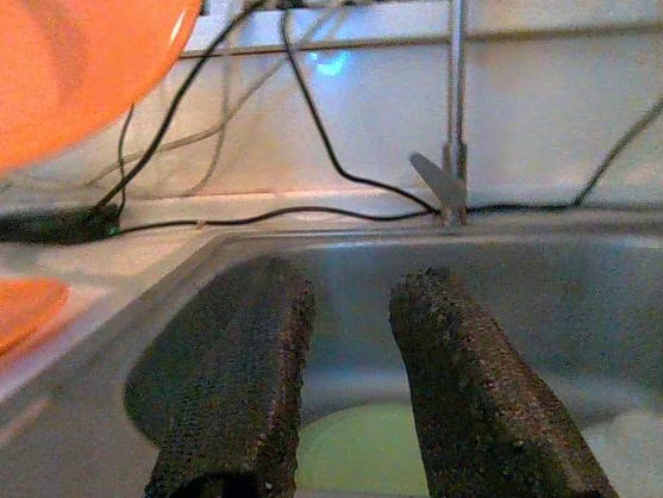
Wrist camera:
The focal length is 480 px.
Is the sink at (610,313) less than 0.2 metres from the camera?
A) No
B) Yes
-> A
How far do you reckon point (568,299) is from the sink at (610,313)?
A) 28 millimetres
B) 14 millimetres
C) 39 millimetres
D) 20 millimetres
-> C
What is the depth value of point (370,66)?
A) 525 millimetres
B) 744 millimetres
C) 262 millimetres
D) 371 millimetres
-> A
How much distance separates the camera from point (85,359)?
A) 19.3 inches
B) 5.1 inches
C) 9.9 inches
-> C
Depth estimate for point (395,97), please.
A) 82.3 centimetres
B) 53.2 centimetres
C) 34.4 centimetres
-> B
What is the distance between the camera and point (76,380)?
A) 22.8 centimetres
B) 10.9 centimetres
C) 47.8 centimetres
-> A
